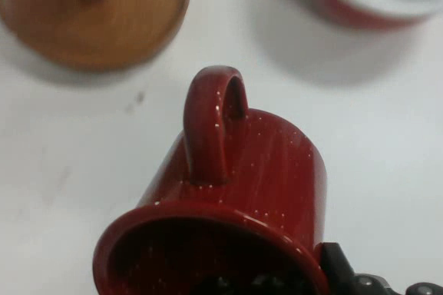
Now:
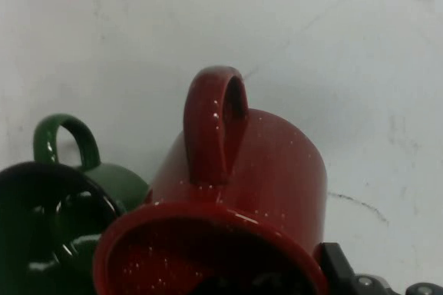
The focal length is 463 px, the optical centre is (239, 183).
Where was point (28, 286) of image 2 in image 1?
out of view
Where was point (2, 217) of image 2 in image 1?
out of view
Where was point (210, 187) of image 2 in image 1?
moved
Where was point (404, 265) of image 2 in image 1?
out of view
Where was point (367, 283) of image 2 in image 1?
on the gripper
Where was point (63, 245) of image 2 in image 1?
out of view
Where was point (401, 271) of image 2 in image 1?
out of view
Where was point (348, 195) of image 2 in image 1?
out of view
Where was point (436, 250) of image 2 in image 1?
out of view
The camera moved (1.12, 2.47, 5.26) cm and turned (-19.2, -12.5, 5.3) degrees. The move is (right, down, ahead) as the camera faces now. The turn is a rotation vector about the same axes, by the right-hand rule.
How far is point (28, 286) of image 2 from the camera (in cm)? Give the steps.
In image 1: out of view, so can't triangulate
Estimated depth ≈ 27.7 cm
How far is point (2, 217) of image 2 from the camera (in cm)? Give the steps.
In image 1: out of view, so can't triangulate
Estimated depth ≈ 26.7 cm
